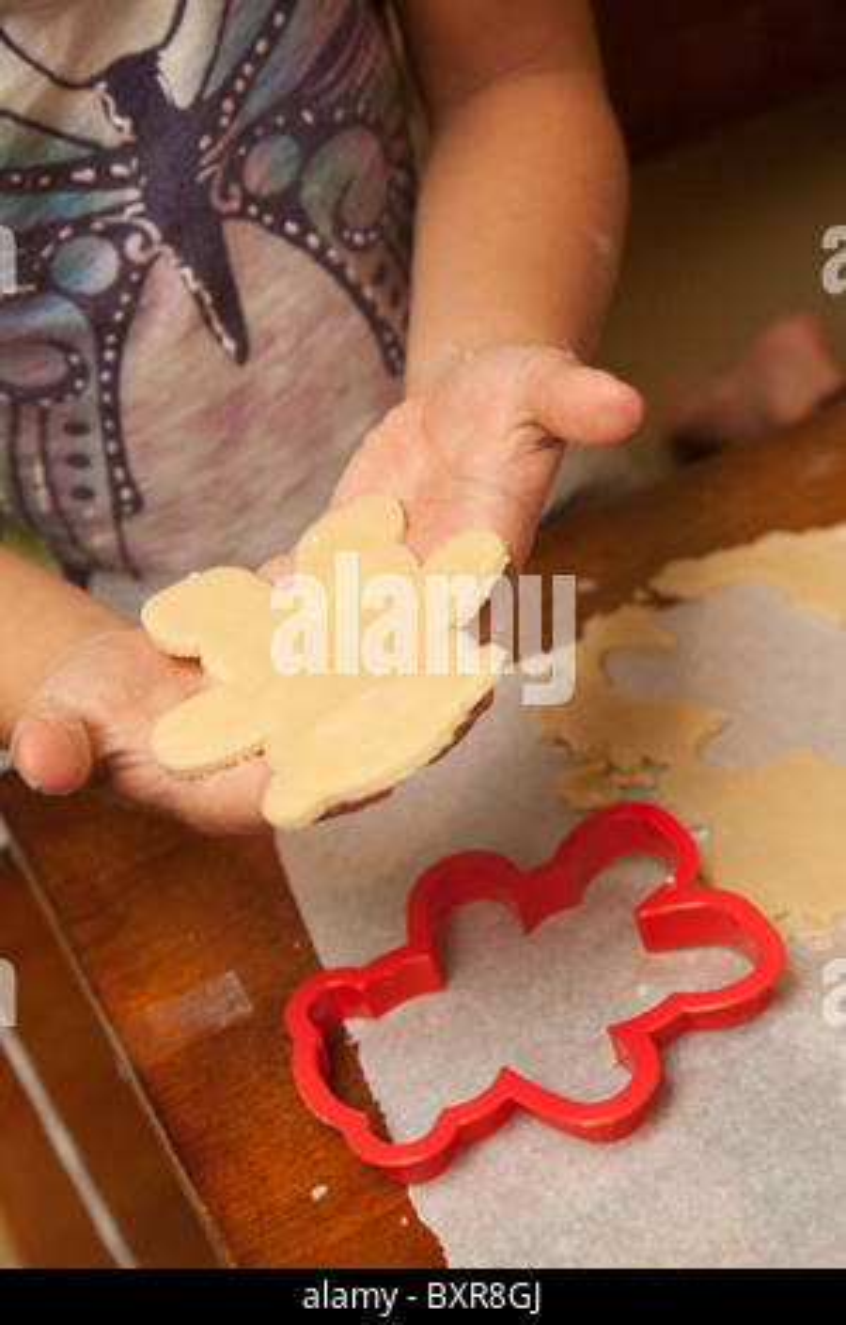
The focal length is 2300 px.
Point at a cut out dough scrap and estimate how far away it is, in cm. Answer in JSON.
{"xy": [328, 703], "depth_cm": 47.4}
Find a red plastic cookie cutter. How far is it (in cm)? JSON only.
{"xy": [534, 906], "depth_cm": 51.1}
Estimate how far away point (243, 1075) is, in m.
0.496
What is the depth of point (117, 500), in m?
0.615
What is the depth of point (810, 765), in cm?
52.7
